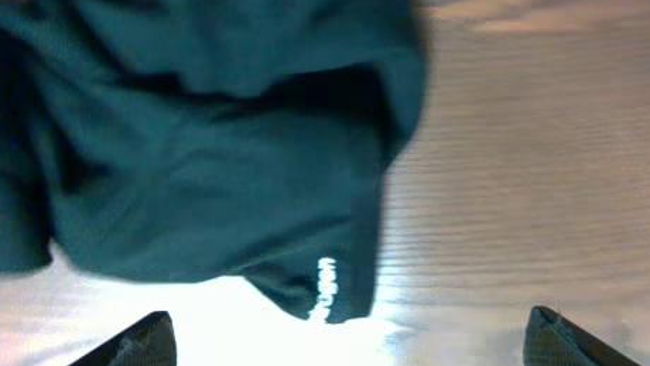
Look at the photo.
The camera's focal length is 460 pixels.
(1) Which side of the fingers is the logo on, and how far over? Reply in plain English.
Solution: Around 0.7 inches to the left.
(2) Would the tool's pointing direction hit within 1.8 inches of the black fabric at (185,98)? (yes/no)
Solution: no
